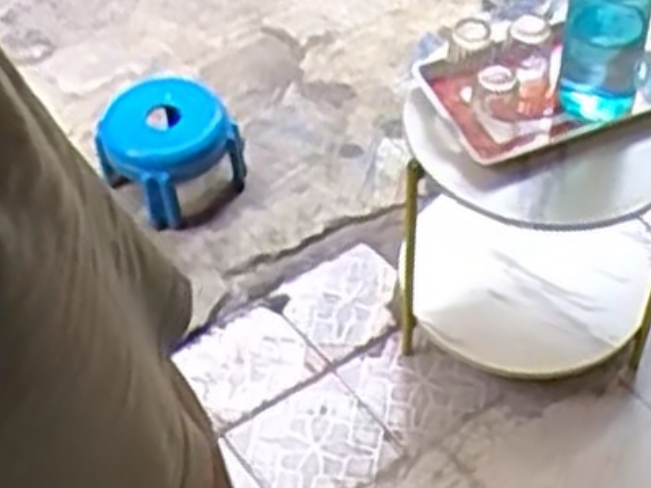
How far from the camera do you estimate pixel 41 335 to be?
31.9 cm

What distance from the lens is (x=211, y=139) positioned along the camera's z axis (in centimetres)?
225.3

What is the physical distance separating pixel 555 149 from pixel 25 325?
1.43 metres

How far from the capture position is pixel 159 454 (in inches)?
15.46

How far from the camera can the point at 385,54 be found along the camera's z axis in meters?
2.42

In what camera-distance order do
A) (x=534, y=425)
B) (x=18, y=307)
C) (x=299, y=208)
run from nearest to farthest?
(x=18, y=307), (x=534, y=425), (x=299, y=208)

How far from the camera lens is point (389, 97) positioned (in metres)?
2.34

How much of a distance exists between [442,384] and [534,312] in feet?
0.61

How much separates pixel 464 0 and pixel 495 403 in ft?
3.28

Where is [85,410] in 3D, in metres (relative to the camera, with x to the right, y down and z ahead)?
(-0.068, 0.048, 0.350)

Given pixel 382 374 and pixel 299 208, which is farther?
pixel 299 208

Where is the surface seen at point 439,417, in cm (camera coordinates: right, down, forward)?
(18.1, 27.5, 191.1)

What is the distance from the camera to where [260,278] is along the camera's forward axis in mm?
2138

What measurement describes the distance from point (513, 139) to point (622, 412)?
0.49 metres

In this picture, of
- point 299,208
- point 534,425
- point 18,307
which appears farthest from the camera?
point 299,208

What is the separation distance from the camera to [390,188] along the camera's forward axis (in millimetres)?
2200

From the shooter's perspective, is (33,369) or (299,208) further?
(299,208)

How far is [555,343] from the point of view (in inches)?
74.03

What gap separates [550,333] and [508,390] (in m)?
0.11

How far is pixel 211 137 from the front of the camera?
2247 millimetres

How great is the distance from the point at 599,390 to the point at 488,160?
45.2 centimetres

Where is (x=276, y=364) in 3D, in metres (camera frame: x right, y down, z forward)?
(-0.081, 0.202, 2.025)
